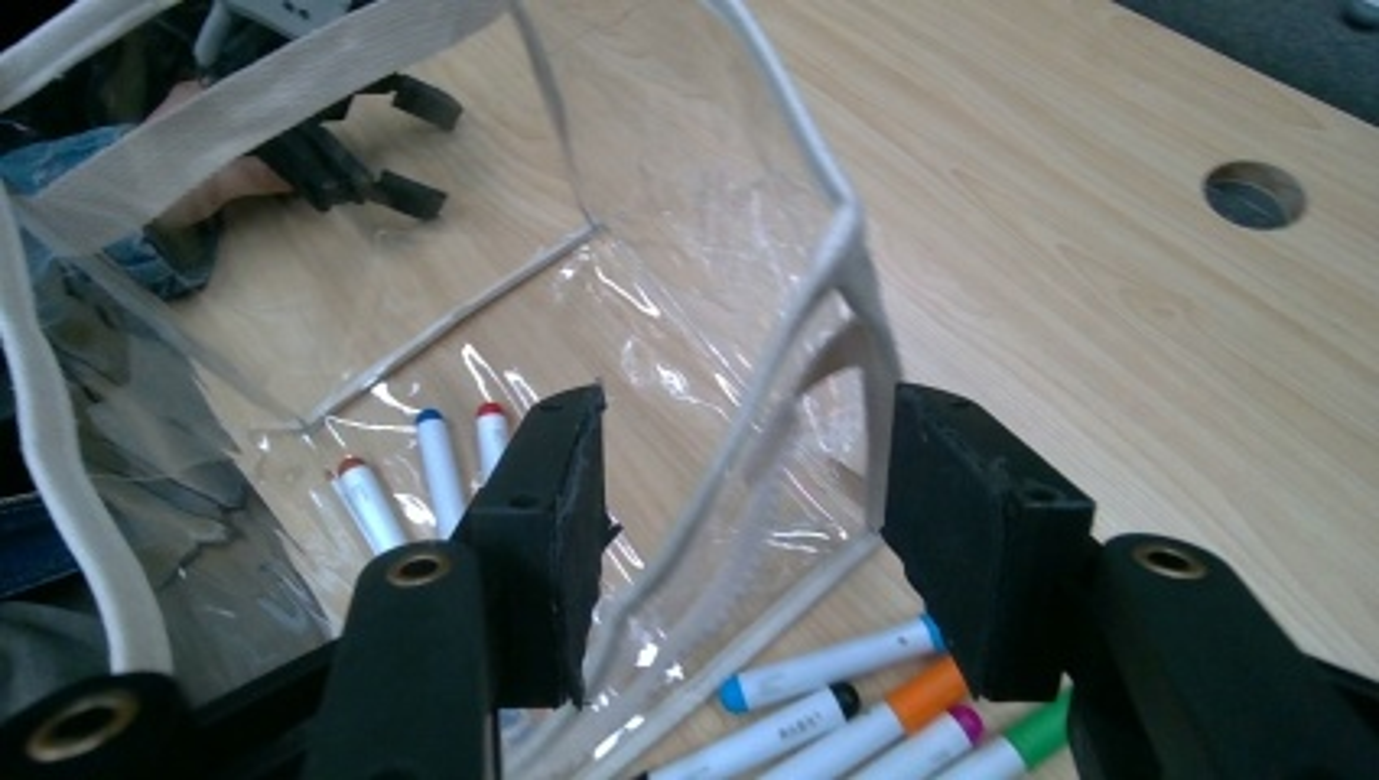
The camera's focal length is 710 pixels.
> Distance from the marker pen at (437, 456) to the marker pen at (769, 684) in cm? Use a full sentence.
As the crow flies, the marker pen at (769, 684) to the marker pen at (437, 456) is 19.4 cm.
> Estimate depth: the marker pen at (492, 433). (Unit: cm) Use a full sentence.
The distance between the lens and the marker pen at (492, 433) is 35.6 cm.
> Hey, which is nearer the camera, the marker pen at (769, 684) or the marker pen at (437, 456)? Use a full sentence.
The marker pen at (769, 684) and the marker pen at (437, 456) differ in depth, and the closer of them is the marker pen at (769, 684).
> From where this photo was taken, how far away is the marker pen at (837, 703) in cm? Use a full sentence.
From where the picture was taken, the marker pen at (837, 703) is about 28.2 cm away.
